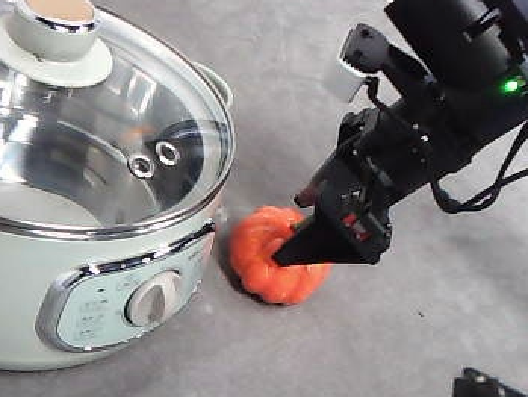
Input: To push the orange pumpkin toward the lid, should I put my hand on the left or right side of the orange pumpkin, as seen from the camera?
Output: Right.
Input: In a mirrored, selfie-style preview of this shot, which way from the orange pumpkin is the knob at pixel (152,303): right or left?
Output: Right.
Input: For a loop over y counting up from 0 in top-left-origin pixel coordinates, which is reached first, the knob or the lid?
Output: The lid.
